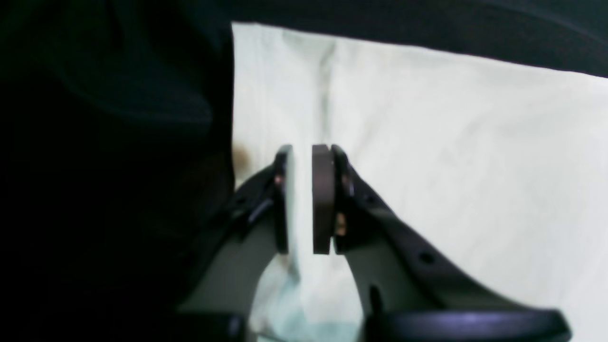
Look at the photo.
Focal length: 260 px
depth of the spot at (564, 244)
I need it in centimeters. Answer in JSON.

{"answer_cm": 17.9}

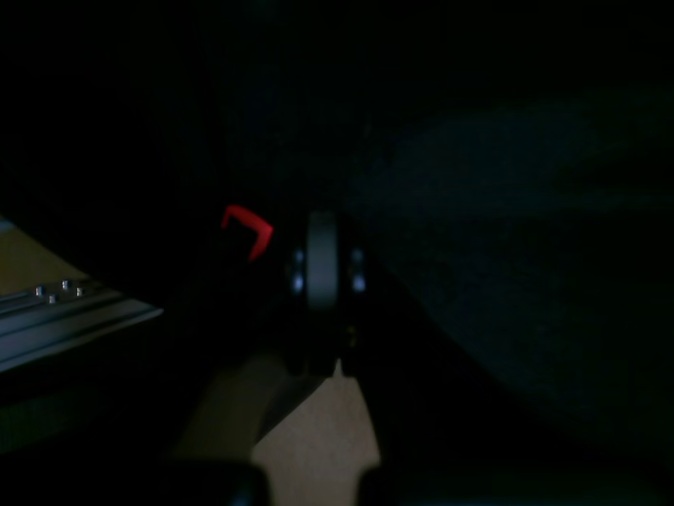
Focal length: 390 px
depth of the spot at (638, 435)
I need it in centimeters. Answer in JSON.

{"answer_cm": 13.0}

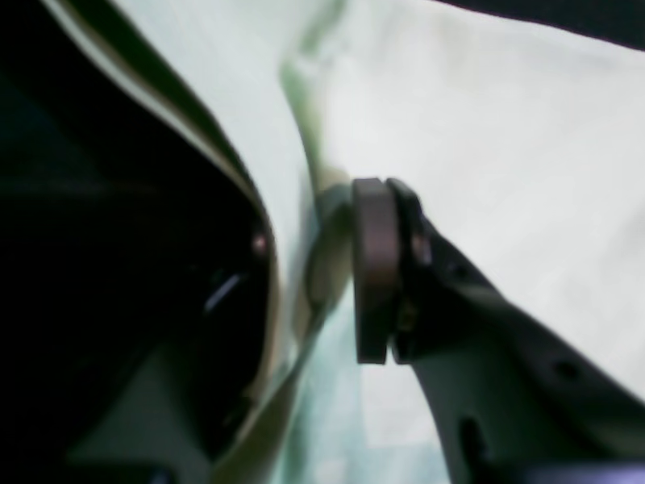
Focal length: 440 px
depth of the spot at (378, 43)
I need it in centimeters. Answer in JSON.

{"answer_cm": 12.9}

